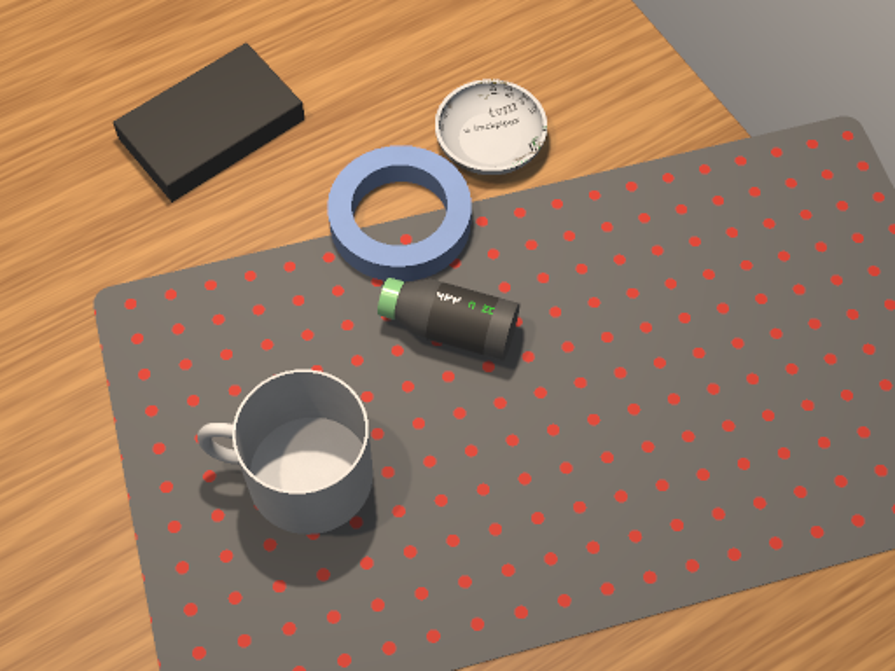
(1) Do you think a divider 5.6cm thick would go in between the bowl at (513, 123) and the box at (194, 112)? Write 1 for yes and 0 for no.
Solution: 1
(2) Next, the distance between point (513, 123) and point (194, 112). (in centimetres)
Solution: 26.3
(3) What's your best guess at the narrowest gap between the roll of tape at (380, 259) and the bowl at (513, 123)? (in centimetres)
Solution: 0.6
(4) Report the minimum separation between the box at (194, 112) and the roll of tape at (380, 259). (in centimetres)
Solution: 7.3
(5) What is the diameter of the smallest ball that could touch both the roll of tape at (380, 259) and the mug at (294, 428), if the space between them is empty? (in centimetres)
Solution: 12.6
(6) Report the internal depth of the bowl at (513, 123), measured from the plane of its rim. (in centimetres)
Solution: 1.9
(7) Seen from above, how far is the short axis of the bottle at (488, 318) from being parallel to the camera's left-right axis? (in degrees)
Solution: 72
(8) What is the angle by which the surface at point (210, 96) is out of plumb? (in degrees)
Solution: 90
